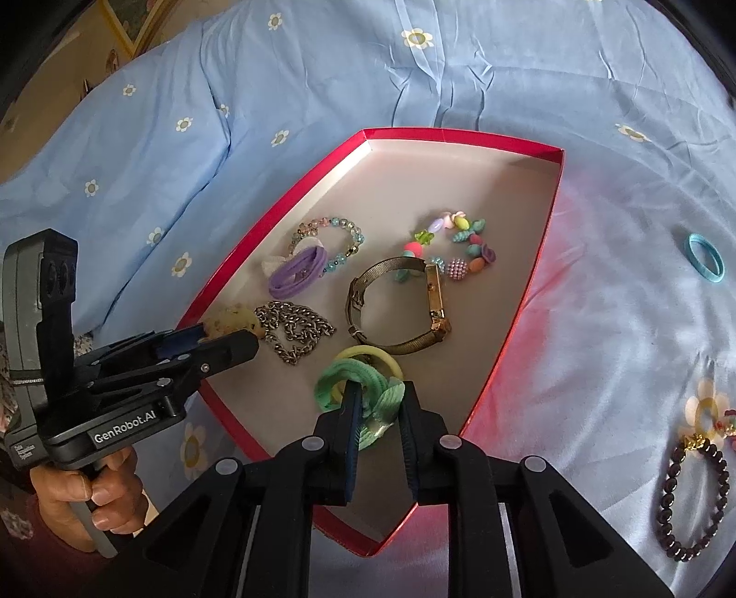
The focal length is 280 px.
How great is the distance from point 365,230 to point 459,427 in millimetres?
153

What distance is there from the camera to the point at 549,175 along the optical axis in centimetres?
17.4

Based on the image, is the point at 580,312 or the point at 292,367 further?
the point at 292,367

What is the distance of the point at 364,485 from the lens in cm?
11.3

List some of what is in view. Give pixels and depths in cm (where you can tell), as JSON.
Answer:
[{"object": "blue bedsheet", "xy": [322, 83], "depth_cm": 37.3}, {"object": "blue ring", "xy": [705, 257]}, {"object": "red tray", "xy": [498, 307], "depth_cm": 13.9}]

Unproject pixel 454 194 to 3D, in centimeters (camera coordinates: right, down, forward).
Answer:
(6.3, -9.4, 20.0)

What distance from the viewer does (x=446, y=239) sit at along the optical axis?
7.00 inches

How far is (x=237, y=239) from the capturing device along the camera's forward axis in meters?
0.307

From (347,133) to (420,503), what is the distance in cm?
45.3

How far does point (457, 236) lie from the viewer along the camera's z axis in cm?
17.3

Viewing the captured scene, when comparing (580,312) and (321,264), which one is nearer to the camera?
(580,312)

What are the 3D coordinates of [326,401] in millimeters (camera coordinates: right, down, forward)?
(-22, 40, 128)

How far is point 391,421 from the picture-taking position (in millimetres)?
110

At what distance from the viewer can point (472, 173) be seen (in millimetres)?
207

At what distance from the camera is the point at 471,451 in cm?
7.3

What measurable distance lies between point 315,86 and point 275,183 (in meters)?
0.241

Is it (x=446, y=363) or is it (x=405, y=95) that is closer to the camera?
(x=446, y=363)
